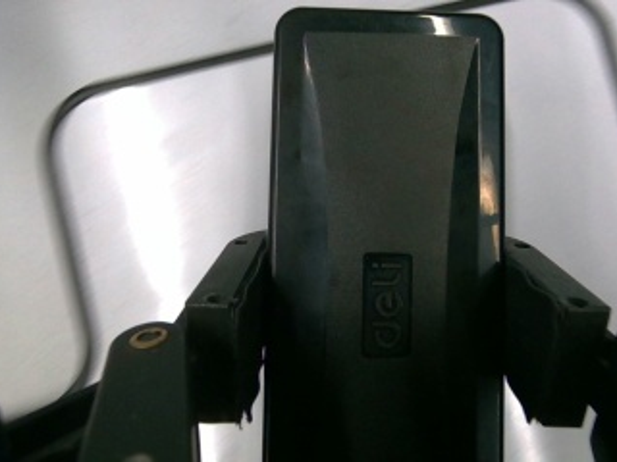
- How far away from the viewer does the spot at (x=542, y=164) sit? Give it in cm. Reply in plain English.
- The spot at (x=542, y=164) has a depth from the camera of 11.7 cm.
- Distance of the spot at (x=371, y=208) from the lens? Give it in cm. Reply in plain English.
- The spot at (x=371, y=208) lies at roughly 7.7 cm from the camera.
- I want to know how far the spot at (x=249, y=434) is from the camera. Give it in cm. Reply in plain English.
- In camera coordinates, the spot at (x=249, y=434) has a depth of 10.3 cm.
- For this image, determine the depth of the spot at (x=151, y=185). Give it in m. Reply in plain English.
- The spot at (x=151, y=185) is at a depth of 0.118 m.
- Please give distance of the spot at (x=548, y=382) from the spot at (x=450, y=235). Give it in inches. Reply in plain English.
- The spot at (x=450, y=235) lies at a distance from the spot at (x=548, y=382) of about 1.1 in.
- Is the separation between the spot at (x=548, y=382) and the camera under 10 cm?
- Yes
